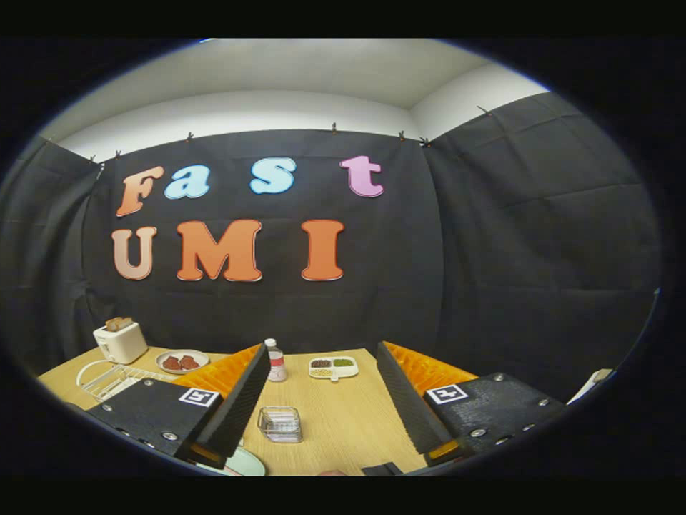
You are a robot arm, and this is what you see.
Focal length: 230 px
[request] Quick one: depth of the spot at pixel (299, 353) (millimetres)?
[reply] 823 millimetres.
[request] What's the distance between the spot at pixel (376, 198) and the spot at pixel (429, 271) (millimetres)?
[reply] 416 millimetres.
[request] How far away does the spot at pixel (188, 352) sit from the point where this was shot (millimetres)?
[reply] 664 millimetres.
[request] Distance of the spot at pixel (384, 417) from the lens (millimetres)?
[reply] 453 millimetres.
